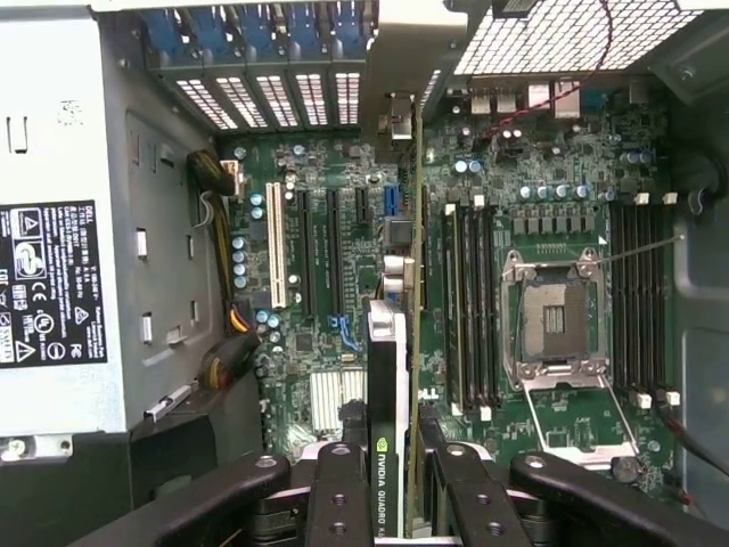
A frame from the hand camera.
Could you estimate how far point (x=123, y=454) is from the camera in millimetres? Use a full sentence. The range from the camera to point (x=123, y=454) is 178 millimeters.
Work out how far point (x=646, y=241) is from the camera's viewpoint. In millimetres, please. Use a full sentence. From where the picture was taken, point (x=646, y=241) is about 324 millimeters away.
In terms of depth, which comes first from the camera: point (x=190, y=60) or point (x=174, y=222)? Use a full sentence. Out of point (x=190, y=60) and point (x=174, y=222), closest to the camera is point (x=190, y=60).
Find the distance between point (x=311, y=408) and the camera. In millimetres, please. Use a full sentence. The distance from the camera to point (x=311, y=408) comes out to 326 millimeters.
Which is further into the scene, point (x=573, y=505) or point (x=242, y=107)? Use a full sentence. From the camera's viewpoint, the farther of point (x=573, y=505) and point (x=242, y=107) is point (x=242, y=107).
how far is point (x=242, y=107) from point (x=123, y=454) in real life
In millimetres, please. Use a full sentence. From point (x=123, y=454) to point (x=242, y=107) it is 197 millimeters.
